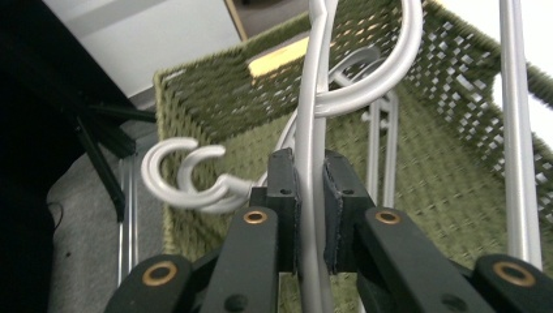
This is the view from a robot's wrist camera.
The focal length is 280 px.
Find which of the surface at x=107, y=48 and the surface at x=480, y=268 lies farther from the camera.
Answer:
surface at x=107, y=48
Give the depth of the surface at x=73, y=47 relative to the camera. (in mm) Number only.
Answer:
968
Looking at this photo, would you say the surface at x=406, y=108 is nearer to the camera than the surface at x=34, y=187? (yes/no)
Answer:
Yes.
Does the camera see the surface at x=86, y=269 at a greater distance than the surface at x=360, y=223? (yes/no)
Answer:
Yes.
